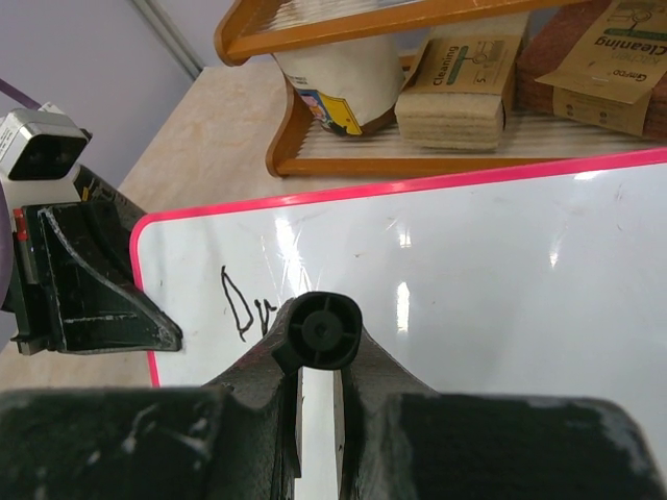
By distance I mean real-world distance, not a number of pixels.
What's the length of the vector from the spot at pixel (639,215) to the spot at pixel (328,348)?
15.0cm
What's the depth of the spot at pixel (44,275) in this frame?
25.8cm
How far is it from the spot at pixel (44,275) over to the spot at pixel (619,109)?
43.9cm
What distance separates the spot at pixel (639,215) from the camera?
16.2cm
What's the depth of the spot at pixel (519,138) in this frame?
40.2cm
